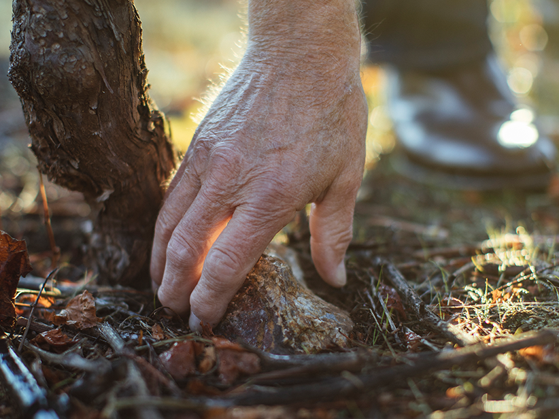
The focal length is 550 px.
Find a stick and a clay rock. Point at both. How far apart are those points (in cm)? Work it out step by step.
Stick: pixel (383, 375), depth: about 25.4 cm
Clay rock: pixel (281, 313), depth: about 32.7 cm
Difference in the image plane: about 4.8 cm
Depth difference = 32.7 - 25.4 = 7.3 cm
Total distance = sqrt(difference in the image plane^2 + depth difference^2) = sqrt(4.8^2 + 7.3^2) = 8.7 cm
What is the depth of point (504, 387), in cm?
26.7
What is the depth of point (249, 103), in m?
0.340
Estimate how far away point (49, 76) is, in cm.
30.2
